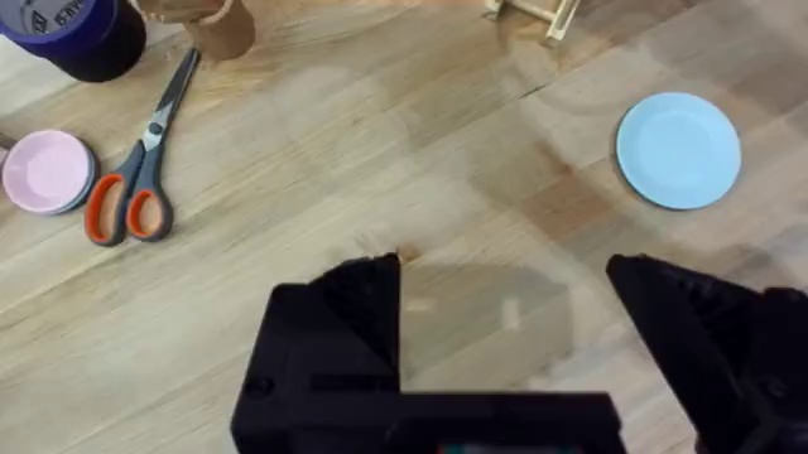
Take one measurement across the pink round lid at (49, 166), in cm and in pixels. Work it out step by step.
True size ≈ 8.2 cm
Edge pixels: (49, 130), (49, 215)
Size in pixels = 215 − 130 = 85 px
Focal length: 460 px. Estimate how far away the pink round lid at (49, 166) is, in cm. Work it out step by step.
Distance from the camera = focal length × true size ÷ size in pixels = 460 × 8.2 ÷ 85 = 44.4 cm
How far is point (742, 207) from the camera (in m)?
0.429
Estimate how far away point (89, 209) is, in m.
0.425
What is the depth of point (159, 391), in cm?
40.9
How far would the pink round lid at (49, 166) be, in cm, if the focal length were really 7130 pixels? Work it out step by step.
Distance from the camera = focal length × true size ÷ size in pixels = 7130 × 8.2 ÷ 85 = 687.8 cm
